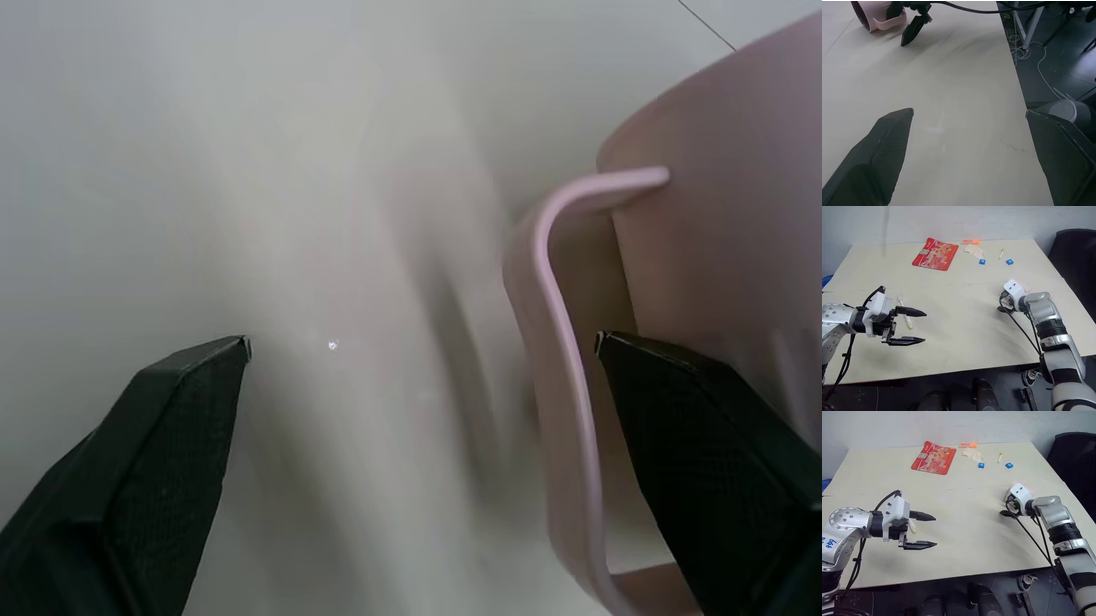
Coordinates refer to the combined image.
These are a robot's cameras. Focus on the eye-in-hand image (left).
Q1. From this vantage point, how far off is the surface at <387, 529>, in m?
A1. 0.11

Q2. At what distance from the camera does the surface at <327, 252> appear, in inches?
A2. 5

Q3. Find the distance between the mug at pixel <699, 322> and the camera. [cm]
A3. 9

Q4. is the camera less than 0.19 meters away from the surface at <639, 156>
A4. Yes

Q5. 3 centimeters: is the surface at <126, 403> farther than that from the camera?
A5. Yes

